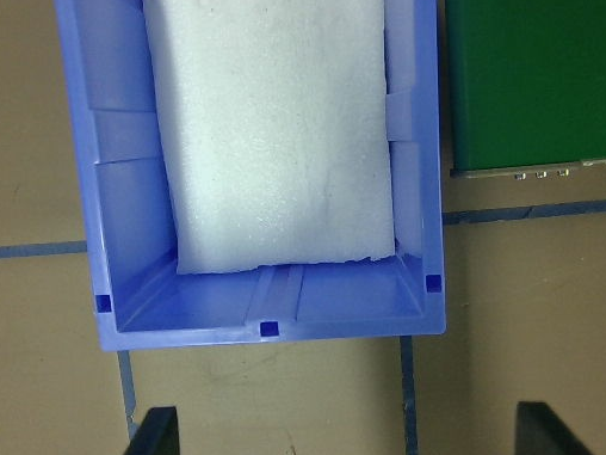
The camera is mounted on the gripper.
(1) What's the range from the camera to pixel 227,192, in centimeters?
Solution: That's 41.2 centimeters.
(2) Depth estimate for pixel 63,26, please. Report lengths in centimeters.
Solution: 29.6 centimeters or so.
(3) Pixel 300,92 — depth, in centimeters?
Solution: It's 39.9 centimeters away.
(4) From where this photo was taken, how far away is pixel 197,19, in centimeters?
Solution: The depth is 39.3 centimeters.
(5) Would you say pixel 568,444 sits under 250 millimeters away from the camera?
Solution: Yes
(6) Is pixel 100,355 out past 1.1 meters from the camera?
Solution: No
